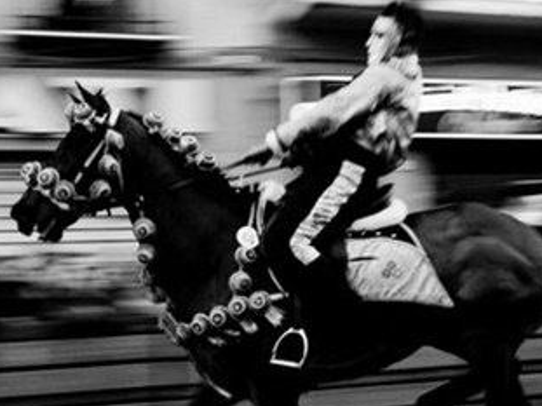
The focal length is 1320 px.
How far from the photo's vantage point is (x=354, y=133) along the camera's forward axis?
600 centimetres

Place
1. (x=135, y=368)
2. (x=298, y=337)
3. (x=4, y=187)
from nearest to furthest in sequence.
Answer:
(x=298, y=337) → (x=135, y=368) → (x=4, y=187)

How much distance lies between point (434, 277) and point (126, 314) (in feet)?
8.28

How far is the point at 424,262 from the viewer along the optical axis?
20.1ft

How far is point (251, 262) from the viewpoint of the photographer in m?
5.82

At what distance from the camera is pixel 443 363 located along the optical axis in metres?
8.81

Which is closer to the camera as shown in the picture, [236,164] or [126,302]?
[236,164]

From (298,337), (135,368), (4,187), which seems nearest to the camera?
(298,337)

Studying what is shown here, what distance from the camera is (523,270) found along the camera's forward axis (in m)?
6.31

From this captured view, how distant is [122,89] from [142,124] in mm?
6670

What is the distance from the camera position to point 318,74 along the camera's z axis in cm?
1347

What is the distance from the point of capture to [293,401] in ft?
18.7

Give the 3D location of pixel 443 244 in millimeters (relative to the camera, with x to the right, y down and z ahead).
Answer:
(814, 199, 6300)

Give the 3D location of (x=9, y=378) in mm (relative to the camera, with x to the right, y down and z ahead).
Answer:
(-1505, 1013, 7546)

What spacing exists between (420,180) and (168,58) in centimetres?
314

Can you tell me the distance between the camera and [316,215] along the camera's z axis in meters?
5.88

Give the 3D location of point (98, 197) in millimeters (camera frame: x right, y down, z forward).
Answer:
(-764, -23, 5834)

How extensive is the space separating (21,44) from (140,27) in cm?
119

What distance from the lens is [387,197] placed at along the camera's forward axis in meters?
6.28

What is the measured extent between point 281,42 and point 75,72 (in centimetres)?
216

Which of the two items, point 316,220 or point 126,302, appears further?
point 126,302

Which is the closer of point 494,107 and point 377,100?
point 377,100

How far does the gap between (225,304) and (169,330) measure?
333mm
